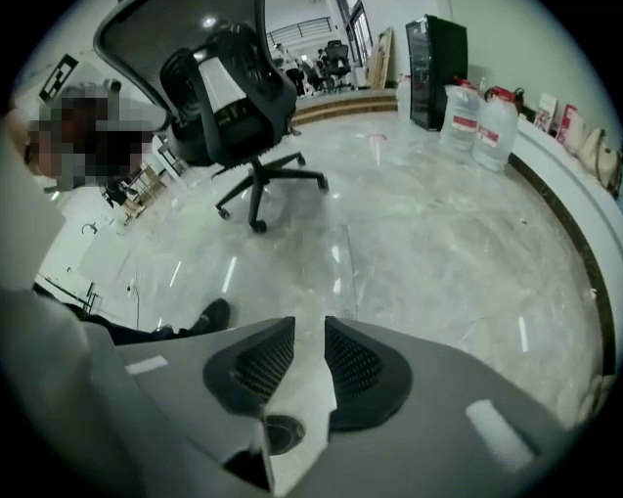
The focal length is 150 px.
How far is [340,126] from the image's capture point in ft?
4.383

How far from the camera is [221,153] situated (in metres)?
0.362

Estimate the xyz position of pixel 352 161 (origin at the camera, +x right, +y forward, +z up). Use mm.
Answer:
(260, 836, 550)

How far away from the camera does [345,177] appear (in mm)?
754

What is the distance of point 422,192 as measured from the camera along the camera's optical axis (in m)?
0.567

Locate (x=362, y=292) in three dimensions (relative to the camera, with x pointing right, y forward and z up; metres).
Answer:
(0.152, 0.423, -0.130)

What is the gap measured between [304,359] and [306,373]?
38 mm

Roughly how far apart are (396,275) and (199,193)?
72.06 inches

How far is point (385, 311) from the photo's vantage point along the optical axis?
1.227ft

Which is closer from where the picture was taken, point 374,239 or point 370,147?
point 374,239

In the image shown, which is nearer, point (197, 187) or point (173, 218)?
point (173, 218)

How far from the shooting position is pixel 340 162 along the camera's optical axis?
85.6 centimetres

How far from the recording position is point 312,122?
1.713m

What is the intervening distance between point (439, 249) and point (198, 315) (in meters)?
0.978

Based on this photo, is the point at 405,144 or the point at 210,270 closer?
the point at 210,270

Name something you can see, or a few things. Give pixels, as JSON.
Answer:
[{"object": "black office chair", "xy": [235, 97]}, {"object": "black fridge", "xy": [436, 67]}]

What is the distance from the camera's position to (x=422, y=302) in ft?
1.165

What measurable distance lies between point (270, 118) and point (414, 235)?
2.033ft
